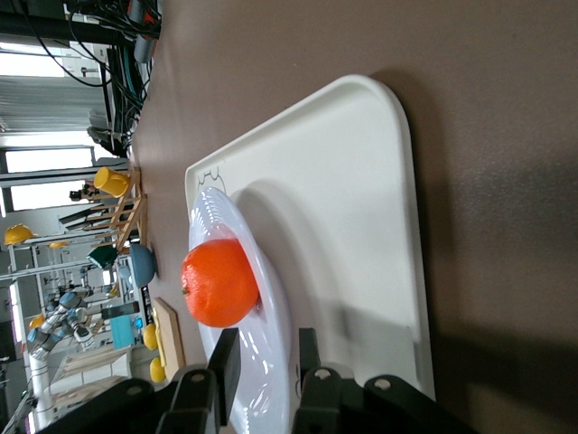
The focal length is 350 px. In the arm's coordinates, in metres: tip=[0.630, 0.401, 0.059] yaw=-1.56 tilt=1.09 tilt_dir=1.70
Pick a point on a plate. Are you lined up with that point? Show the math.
Plate: pixel (259, 410)
Spot straight below the gripper: (359, 317)
Error right in the image ≈ -0.090 m
Error up in the image ≈ -0.121 m
Image right, in the arm's axes = (cos(yaw), sin(yaw)) = (cos(-1.56), sin(-1.56)) = (0.011, -1.000)
Image up, in the arm's axes = (-sin(yaw), cos(yaw)) = (1.000, 0.011)
Move = error right × image right + error up × image up = -0.090 × (0.011, -1.000) + (-0.121) × (1.000, 0.011) = (-0.122, 0.089) m
Goal = tip + move = (0.630, 0.401) + (-0.122, 0.089) = (0.508, 0.490) m
Length of the move = √((-0.122)² + 0.089²) = 0.151 m
Lined up (within 0.02 m)? 0.151 ≥ 0.02, so no
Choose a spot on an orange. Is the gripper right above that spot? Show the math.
Orange: pixel (218, 279)
Spot straight below the gripper: (359, 317)
Error right in the image ≈ -0.116 m
Error up in the image ≈ -0.012 m, after correcting for the viewing angle (in raw pixels, the point is above the landing spot)
Image right, in the arm's axes = (cos(yaw), sin(yaw)) = (cos(-1.56), sin(-1.56)) = (0.011, -1.000)
Image up, in the arm's axes = (-sin(yaw), cos(yaw)) = (1.000, 0.011)
Move = error right × image right + error up × image up = -0.116 × (0.011, -1.000) + (-0.012) × (1.000, 0.011) = (-0.013, 0.116) m
Goal = tip + move = (0.630, 0.401) + (-0.013, 0.116) = (0.617, 0.517) m
Length of the move = √((-0.013)² + 0.116²) = 0.117 m
Lined up (within 0.02 m)? 0.117 ≥ 0.02, so no
